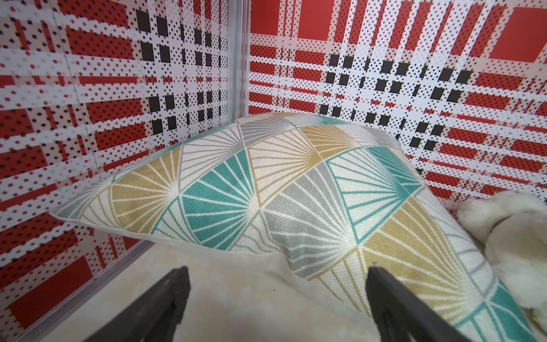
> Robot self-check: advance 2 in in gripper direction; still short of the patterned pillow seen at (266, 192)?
Yes
